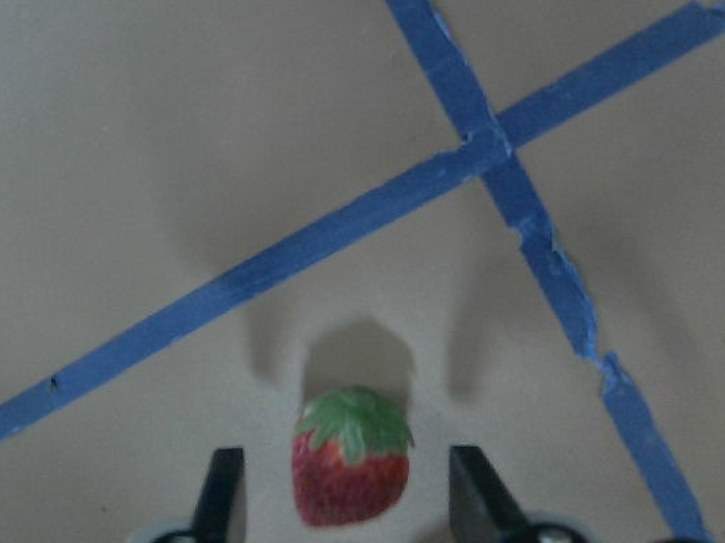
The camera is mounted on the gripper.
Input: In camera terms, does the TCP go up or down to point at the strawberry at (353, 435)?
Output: up
